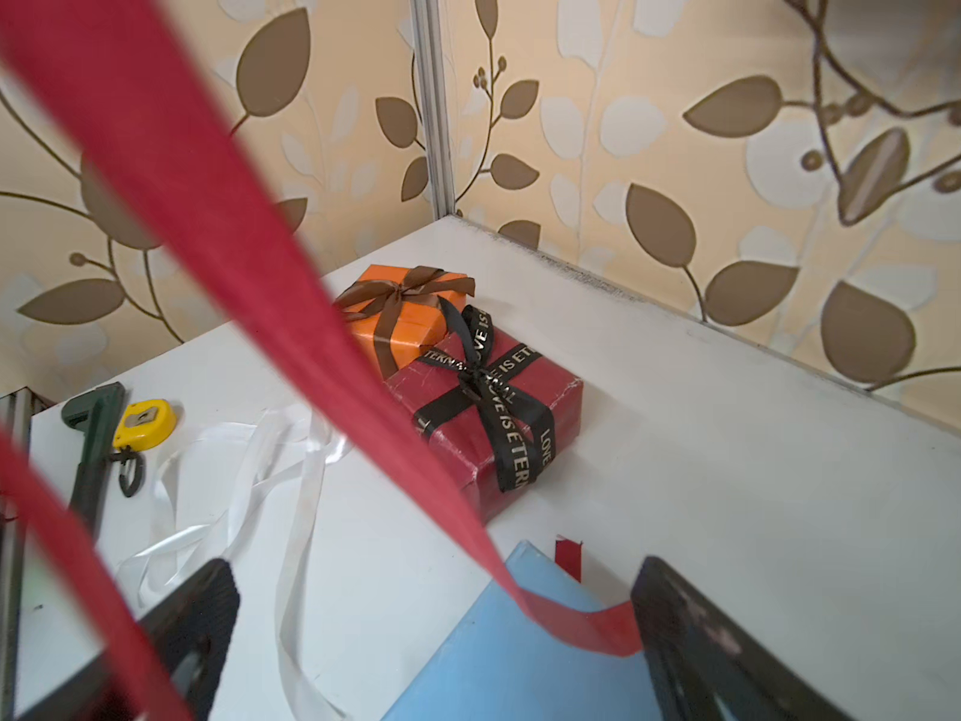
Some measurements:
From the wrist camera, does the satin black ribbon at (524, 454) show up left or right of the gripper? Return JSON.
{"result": "right"}
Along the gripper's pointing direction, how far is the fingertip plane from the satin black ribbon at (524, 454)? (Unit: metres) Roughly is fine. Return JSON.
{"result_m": 0.17}
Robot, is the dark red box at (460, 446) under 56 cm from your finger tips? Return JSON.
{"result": true}
